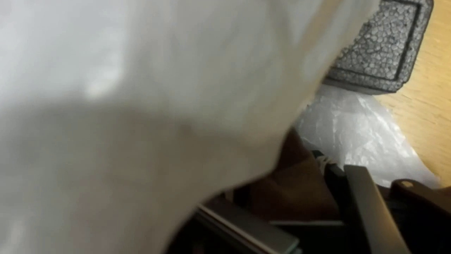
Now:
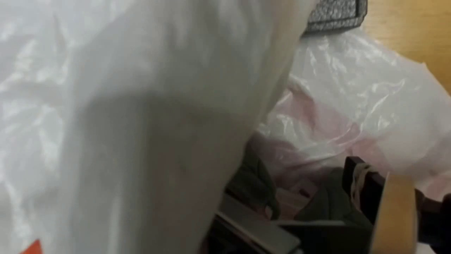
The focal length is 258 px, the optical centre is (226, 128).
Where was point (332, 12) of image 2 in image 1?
moved
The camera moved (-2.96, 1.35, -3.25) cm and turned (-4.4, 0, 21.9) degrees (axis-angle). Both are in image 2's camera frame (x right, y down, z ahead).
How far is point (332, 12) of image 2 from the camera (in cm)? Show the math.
Same point in image 1: it moved, so can't triangulate
Depth: about 17.1 cm
